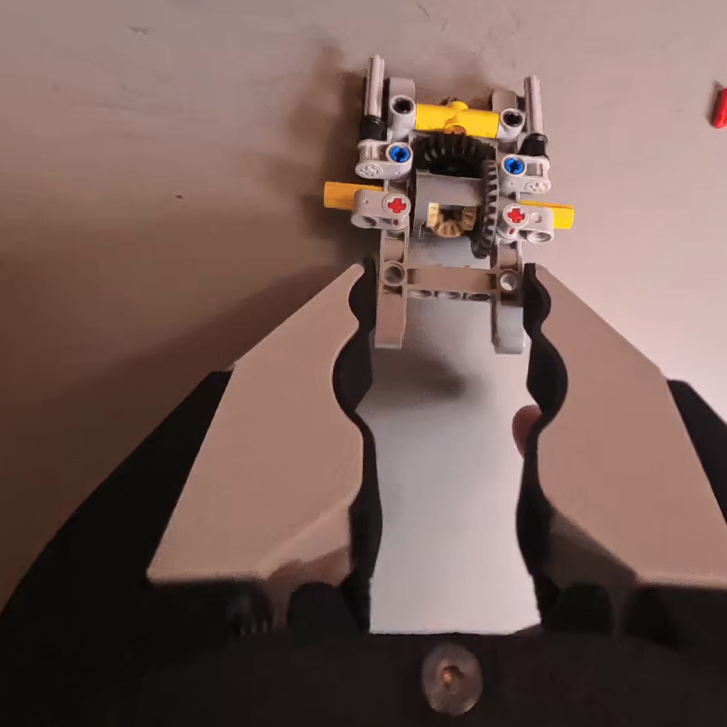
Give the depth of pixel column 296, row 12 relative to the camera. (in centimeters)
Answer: It's roughly 16.1cm from the lens.
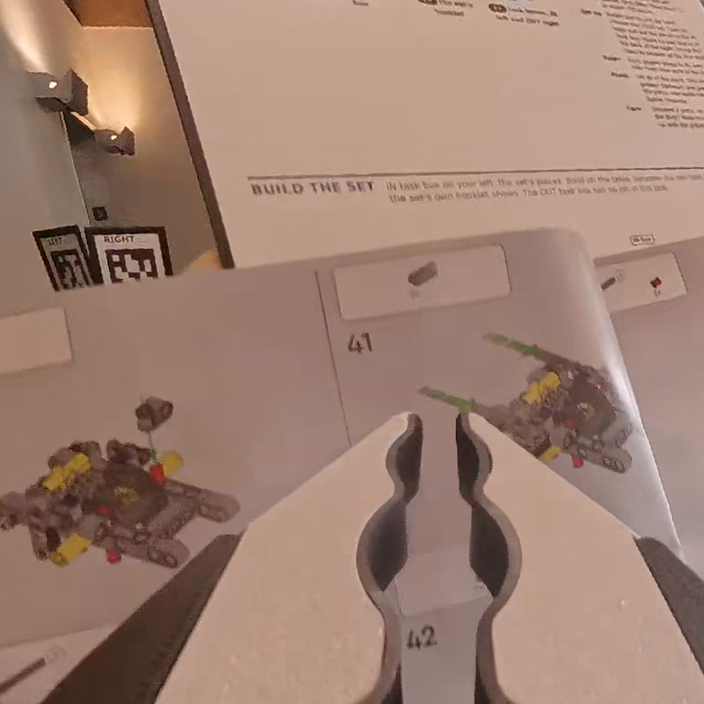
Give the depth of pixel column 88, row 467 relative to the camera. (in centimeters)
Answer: It's roughly 19.0cm from the lens.
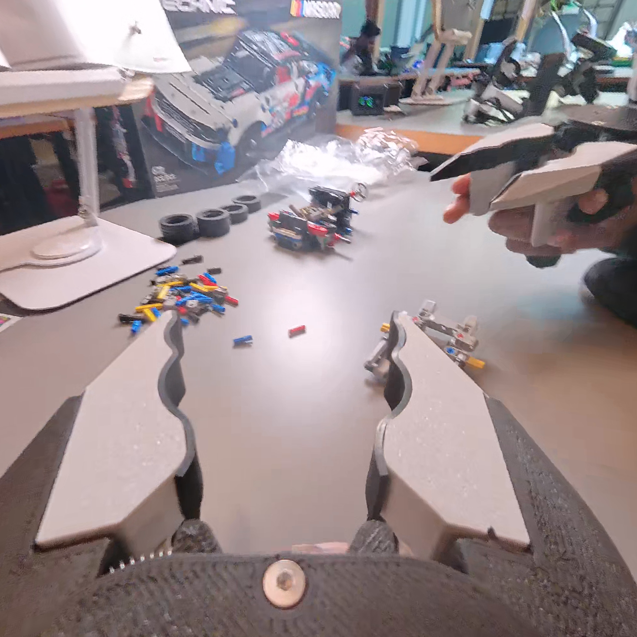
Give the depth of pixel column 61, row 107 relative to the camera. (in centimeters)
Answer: It's roughly 32.1cm from the lens.
